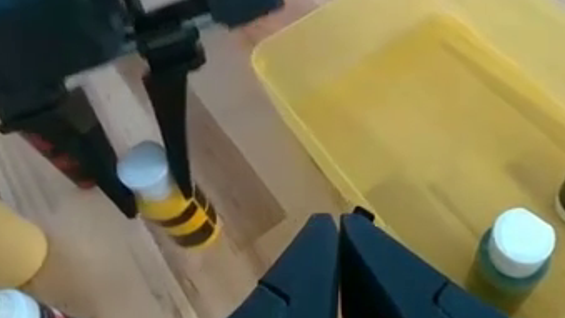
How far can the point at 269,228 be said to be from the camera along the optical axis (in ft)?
1.246

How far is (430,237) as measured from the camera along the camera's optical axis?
35.5 centimetres

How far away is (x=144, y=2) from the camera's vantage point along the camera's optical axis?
523mm

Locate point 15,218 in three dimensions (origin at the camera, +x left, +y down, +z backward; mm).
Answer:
(183, 41, -375)

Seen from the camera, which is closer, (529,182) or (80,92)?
(80,92)

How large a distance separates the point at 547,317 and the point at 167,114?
9.77 inches

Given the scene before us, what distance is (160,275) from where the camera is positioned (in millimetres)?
378

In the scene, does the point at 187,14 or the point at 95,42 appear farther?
the point at 187,14

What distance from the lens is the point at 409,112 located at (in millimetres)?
405

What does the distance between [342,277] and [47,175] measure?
0.406m

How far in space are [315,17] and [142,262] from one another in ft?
0.699

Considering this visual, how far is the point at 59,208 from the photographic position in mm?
421

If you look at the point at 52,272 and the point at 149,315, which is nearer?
the point at 149,315

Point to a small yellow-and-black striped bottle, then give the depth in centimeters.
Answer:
(170, 200), 28.4 centimeters

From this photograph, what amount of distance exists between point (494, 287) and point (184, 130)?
0.173 metres

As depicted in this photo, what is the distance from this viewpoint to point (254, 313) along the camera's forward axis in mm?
65

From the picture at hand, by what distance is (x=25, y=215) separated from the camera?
1.393 feet

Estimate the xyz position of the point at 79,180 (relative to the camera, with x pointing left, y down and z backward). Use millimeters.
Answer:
(155, 16, -415)
